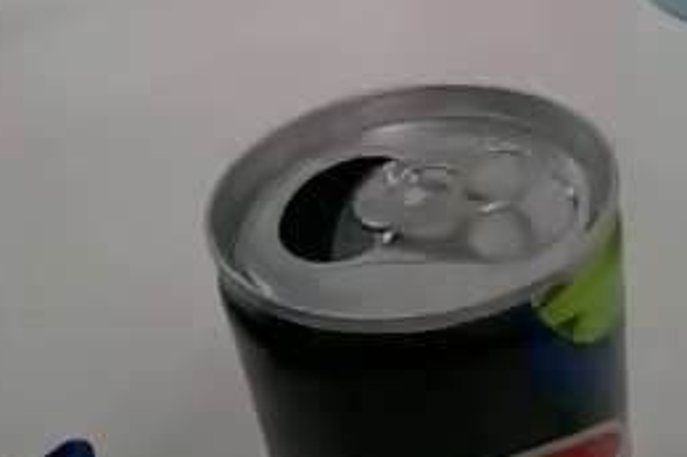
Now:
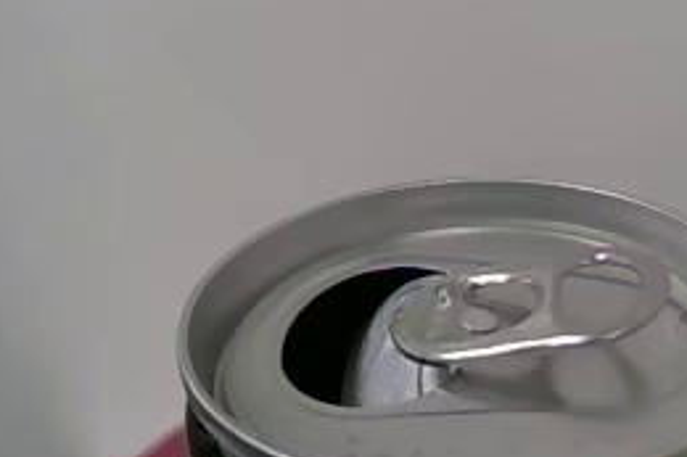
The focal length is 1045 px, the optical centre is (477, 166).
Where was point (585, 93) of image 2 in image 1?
out of view
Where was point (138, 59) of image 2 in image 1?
out of view
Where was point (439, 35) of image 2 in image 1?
out of view
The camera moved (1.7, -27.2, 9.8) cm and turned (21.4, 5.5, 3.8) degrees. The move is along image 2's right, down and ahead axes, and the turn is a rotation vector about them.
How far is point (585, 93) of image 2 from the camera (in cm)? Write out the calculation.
Same point in image 1: out of view, so can't triangulate
Depth ≈ 40.0 cm
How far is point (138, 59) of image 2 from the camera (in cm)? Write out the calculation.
Same point in image 1: out of view, so can't triangulate
Depth ≈ 63.4 cm
